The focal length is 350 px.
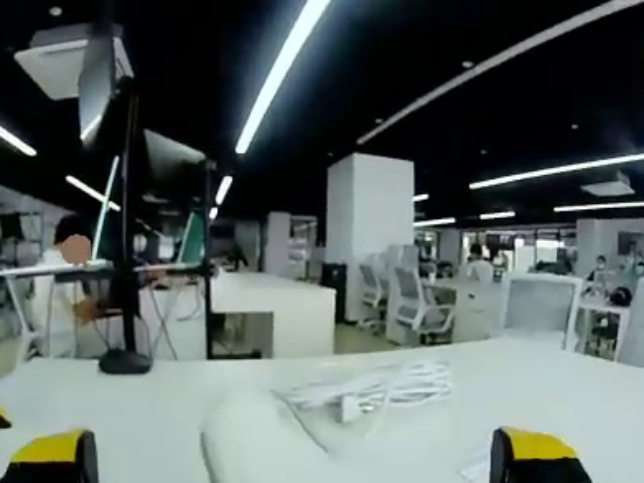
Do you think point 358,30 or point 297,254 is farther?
point 297,254

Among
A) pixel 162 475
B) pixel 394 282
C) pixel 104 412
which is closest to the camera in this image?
pixel 162 475

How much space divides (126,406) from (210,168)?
57.42 inches

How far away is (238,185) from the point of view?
5.346 metres

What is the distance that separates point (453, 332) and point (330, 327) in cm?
117.5

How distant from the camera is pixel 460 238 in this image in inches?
186.36

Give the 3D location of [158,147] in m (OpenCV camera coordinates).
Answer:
(-0.742, -0.456, 1.455)

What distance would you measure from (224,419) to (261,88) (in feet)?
10.379

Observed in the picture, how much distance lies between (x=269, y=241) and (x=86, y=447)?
17.320 ft

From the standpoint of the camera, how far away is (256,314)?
2.205m

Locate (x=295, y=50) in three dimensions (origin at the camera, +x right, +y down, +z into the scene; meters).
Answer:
(-0.169, -1.461, 2.361)

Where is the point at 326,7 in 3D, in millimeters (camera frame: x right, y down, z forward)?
(64, -1509, 1871)

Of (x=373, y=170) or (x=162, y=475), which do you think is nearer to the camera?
(x=162, y=475)

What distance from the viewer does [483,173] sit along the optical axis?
14.788 feet

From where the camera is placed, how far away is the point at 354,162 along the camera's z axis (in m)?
4.424

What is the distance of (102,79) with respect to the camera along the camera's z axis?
0.607 meters

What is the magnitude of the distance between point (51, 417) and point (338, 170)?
4.685 meters

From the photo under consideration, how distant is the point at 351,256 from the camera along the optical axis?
170.04 inches

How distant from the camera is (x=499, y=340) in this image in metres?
0.853

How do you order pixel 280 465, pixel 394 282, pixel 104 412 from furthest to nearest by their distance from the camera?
pixel 394 282
pixel 104 412
pixel 280 465

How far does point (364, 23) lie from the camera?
2.352 metres

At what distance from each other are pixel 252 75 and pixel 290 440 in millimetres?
3278
